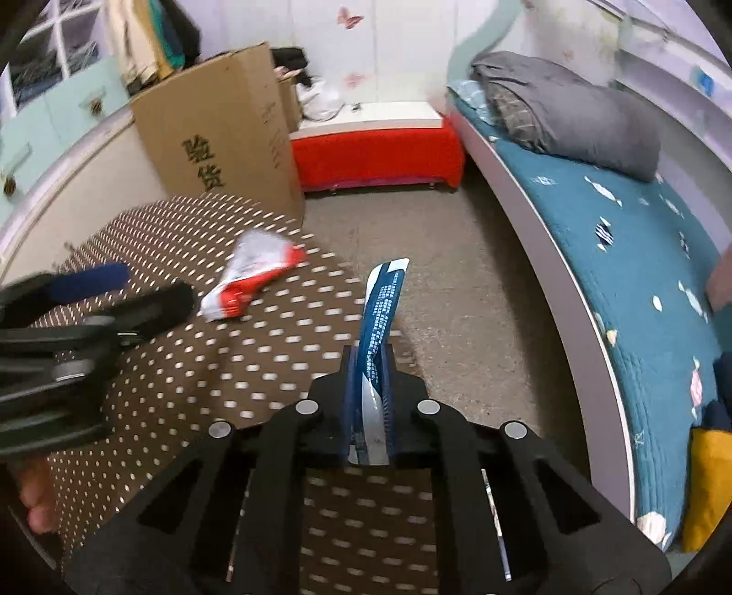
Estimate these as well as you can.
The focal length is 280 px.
What's the spatial distance between the spot at <493, 353> and the spot at <339, 409>? Use inches.
34.8
In three-dimensional space, how far apart are the spot at <389, 517> and the spot at <267, 73>? Use inches.
44.1
Which is nearest the camera out of the spot at <267, 73> and the spot at <477, 73>?
spot at <267, 73>
Estimate, in the real 3D scene, the distance from the spot at <208, 73> to the spot at <477, 73>. Use inches.
45.6
What's the depth of the spot at <339, 409> in this frame? Use inches.
3.2
Relative to the camera, is the spot at <208, 73> nearer than the spot at <215, 161>? (yes/no)
Yes.
I'm trying to tell which is farther from the camera, the spot at <493, 353> or the spot at <389, 517>.
spot at <493, 353>
